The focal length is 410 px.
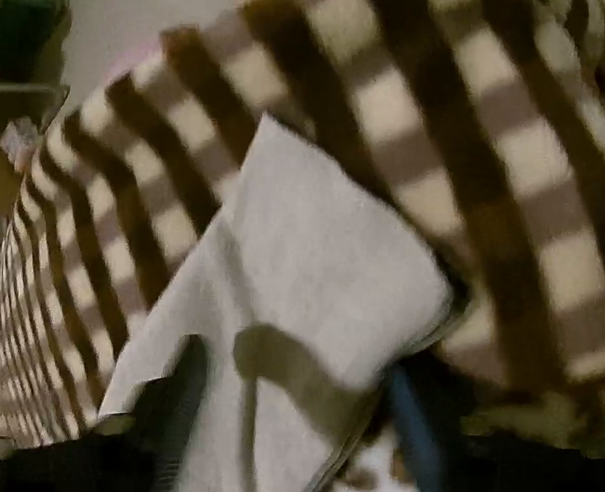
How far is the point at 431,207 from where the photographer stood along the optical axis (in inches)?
3.72

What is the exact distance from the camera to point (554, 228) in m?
0.079

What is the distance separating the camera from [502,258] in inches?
3.36

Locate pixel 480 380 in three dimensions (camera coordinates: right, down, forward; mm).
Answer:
(43, 33, 90)

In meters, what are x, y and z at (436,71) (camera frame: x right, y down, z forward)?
(0.033, -0.043, 0.091)

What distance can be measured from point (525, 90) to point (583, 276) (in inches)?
1.75

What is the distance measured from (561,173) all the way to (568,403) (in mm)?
53

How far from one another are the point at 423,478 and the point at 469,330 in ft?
0.122

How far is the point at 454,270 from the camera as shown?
0.302 ft

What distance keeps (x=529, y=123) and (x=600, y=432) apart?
7.5 cm

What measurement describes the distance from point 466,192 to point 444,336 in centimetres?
3.5

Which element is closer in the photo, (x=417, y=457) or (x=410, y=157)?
(x=417, y=457)

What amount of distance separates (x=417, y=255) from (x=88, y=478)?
3.24 inches

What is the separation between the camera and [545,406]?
0.080m

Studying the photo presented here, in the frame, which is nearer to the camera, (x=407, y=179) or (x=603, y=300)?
(x=603, y=300)

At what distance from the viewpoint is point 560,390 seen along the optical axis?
0.078 meters

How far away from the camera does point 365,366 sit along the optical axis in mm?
97

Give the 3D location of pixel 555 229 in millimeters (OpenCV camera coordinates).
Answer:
(56, -4, 79)

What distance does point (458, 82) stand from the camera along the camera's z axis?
3.52 inches

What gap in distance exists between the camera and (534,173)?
0.266 ft
